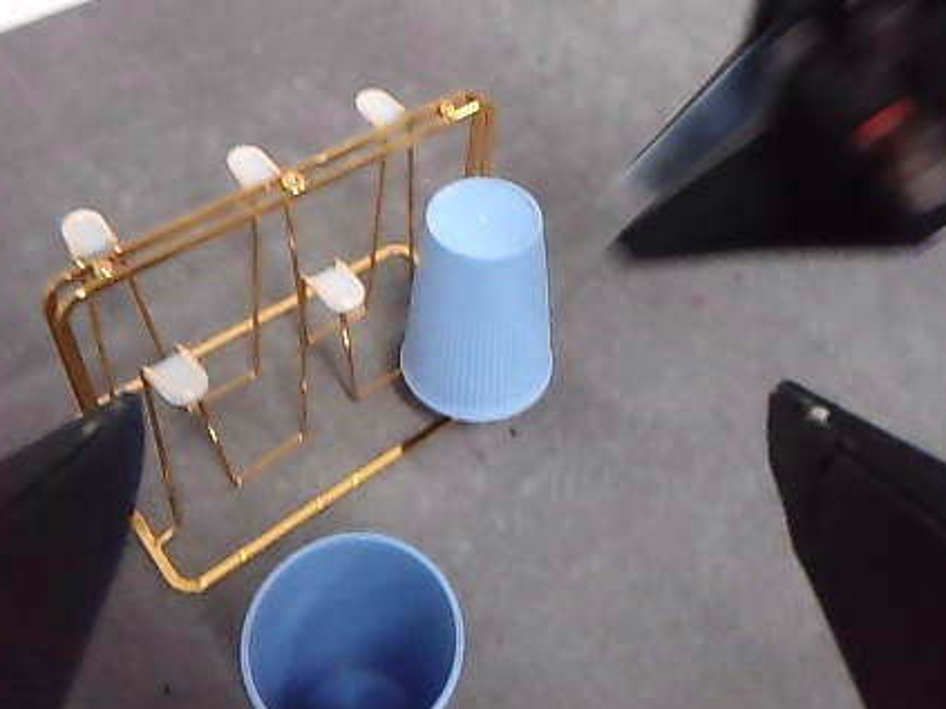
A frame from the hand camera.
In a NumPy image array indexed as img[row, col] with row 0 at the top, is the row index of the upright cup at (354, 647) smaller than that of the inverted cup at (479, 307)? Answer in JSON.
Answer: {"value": "no"}
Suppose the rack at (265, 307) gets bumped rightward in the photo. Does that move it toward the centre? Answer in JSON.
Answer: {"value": "yes"}
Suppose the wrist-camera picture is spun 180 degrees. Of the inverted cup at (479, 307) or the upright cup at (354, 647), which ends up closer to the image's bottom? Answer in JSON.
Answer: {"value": "the inverted cup"}
